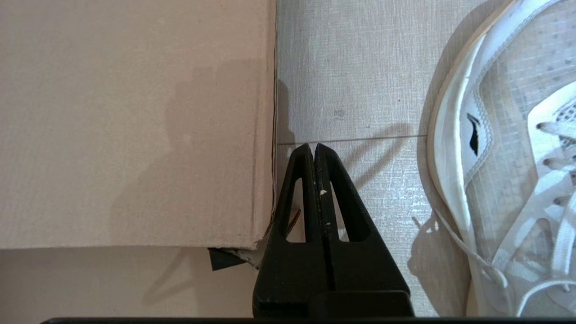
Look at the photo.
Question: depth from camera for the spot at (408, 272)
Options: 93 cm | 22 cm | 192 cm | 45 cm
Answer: 22 cm

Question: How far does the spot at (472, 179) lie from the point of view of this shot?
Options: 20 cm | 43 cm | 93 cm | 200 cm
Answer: 20 cm

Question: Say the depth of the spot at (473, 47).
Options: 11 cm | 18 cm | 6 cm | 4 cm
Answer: 18 cm

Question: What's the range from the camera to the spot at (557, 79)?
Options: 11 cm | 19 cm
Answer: 19 cm

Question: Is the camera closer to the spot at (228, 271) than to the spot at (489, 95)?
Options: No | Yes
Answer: No

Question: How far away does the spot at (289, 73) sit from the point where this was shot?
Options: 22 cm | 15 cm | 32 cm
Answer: 22 cm

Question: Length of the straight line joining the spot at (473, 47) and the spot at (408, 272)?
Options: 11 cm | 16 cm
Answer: 16 cm

